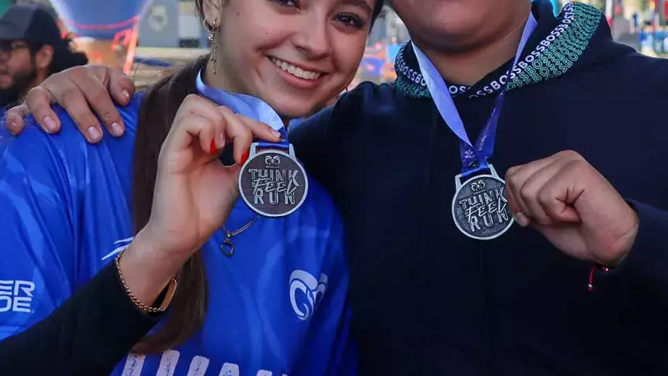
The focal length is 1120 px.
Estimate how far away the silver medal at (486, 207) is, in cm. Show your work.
Edges: (471, 172), (488, 240)
Actual size ≈ 14.1 cm
Apparent size = √((488 − 471)² + (240 − 172)²) = 70 px
Distance from the camera = focal length × actual size / apparent size = 1120 × 14.1 / 70 = 225.6 cm
